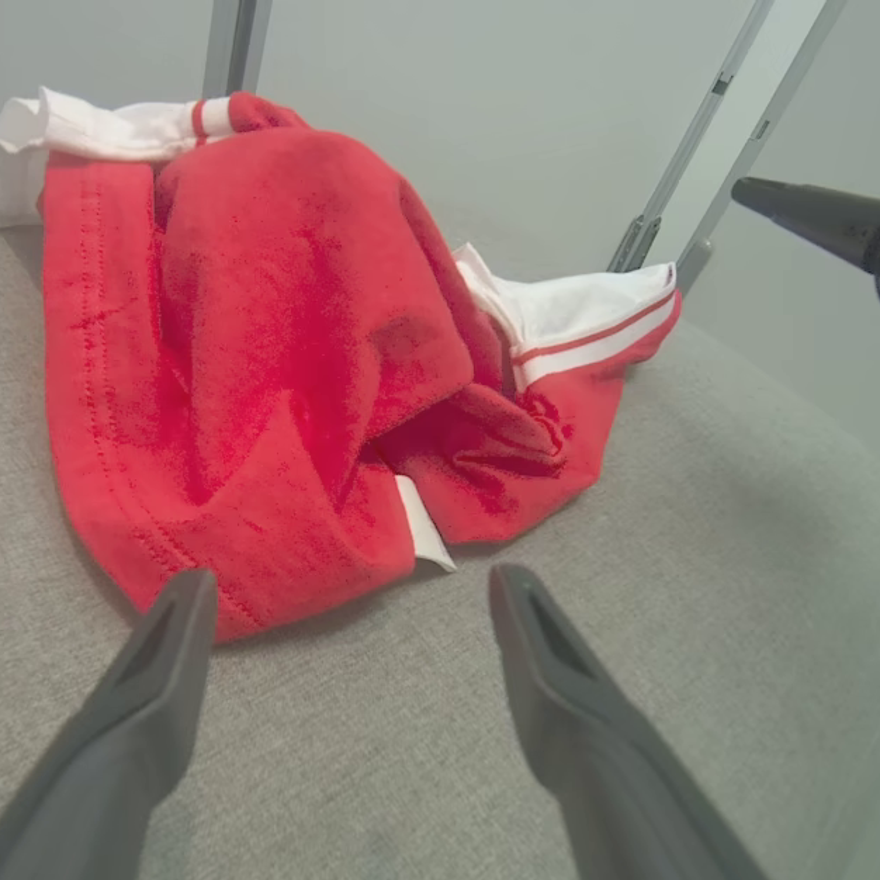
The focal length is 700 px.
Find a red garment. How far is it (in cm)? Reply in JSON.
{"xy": [280, 370], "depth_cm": 18.7}
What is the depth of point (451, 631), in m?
0.201
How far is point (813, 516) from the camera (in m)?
0.348
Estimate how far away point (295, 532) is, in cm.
16.4
